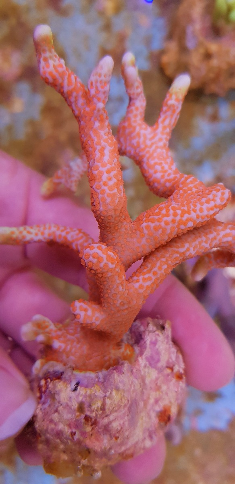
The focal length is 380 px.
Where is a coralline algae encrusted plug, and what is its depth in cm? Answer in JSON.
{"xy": [110, 403], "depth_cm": 10.8}
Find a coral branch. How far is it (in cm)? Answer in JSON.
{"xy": [89, 128], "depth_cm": 9.9}
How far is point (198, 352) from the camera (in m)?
0.142
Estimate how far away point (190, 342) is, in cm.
14.3
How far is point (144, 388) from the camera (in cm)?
12.1
